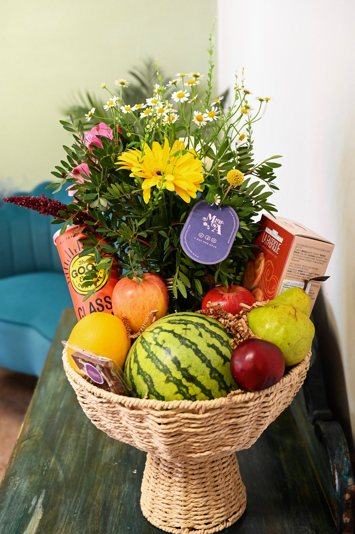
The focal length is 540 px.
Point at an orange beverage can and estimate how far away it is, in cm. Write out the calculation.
Location: (79, 272)
Edge pixels: (59, 230), (104, 312)
Size in the image = √((104 - 59)² + (312 - 230)²) = 94 px
Real size ≈ 14.9 cm
Depth = focal length × real size / size in the image = 540 × 14.9 / 94 = 85.6 cm
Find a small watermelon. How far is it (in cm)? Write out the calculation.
Location: (181, 359)
Edge pixels: (124, 367), (231, 351)
Size in the image = √((231 - 124)² + (367 - 351)²) = 108 px
Real size ≈ 13.8 cm
Depth = focal length × real size / size in the image = 540 × 13.8 / 108 = 69.0 cm
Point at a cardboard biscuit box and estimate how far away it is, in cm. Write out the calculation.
Location: (286, 258)
Edge pixels: (243, 285), (321, 237)
Size in the image = √((321 - 243)² + (285 - 237)²) = 92 px
Real size ≈ 13.5 cm
Depth = focal length × real size / size in the image = 540 × 13.5 / 92 = 79.2 cm
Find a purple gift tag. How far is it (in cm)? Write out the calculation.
Location: (209, 232)
Edge pixels: (195, 260), (223, 205)
Size in the image = √((223 - 195)² + (260 - 205)²) = 62 px
Real size ≈ 8.9 cm
Depth = focal length × real size / size in the image = 540 × 8.9 / 62 = 77.5 cm
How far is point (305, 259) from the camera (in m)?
0.78
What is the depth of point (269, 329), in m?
0.70
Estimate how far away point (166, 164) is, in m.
0.73
